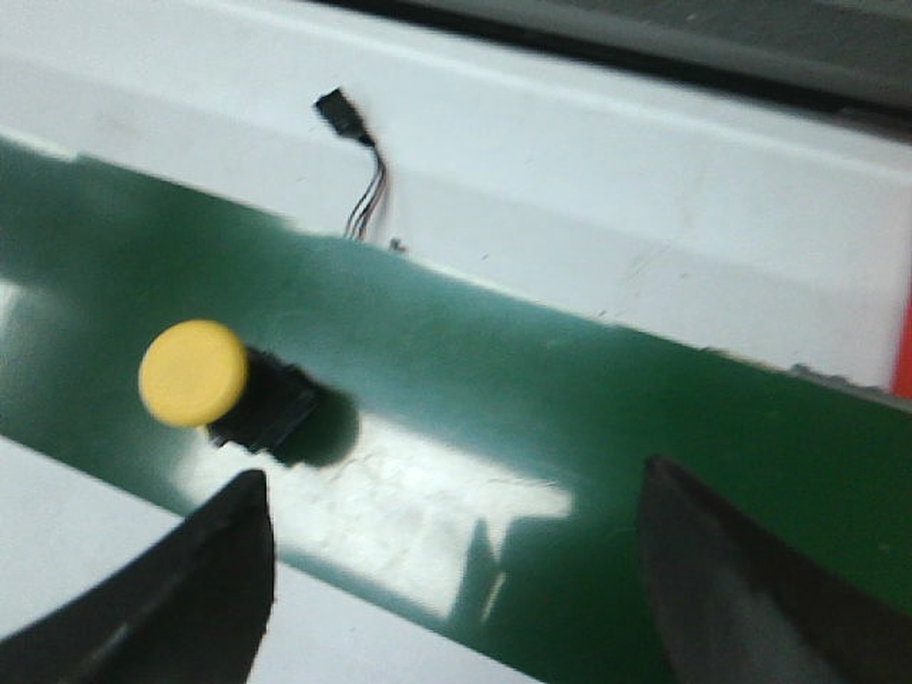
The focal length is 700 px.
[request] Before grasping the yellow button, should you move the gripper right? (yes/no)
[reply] No
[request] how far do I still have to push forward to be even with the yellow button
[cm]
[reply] 11.9 centimeters
